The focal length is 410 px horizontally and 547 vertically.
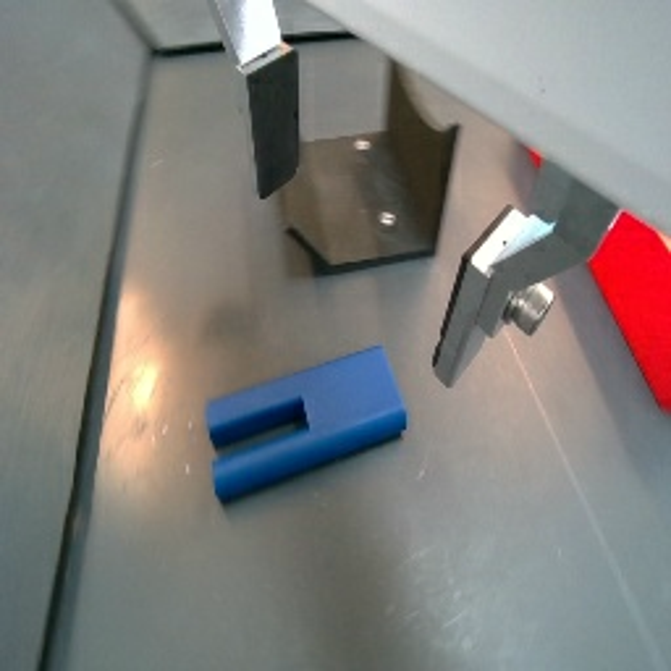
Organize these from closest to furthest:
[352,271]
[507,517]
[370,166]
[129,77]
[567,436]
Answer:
[507,517] → [567,436] → [352,271] → [370,166] → [129,77]

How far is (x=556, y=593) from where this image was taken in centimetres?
18.2

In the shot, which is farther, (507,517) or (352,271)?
(352,271)

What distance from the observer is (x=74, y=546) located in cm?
19.4

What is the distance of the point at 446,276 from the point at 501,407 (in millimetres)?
81

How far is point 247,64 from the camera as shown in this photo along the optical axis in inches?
5.63

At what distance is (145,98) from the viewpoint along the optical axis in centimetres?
40.7

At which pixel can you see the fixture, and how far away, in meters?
(363, 195), 0.314 meters

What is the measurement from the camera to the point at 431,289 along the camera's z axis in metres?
0.275

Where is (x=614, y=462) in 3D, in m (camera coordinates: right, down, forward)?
(0.150, 0.049, 0.213)

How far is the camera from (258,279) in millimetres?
281

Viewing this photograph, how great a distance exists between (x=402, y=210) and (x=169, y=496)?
212 mm

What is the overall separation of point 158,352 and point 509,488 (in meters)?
0.207

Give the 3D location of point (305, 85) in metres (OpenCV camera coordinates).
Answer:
(-0.023, -0.194, 0.417)

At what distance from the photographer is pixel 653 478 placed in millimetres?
209

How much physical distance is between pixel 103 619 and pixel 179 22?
1.466ft

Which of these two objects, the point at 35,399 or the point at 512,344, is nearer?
the point at 35,399

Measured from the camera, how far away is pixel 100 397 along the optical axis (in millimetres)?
235
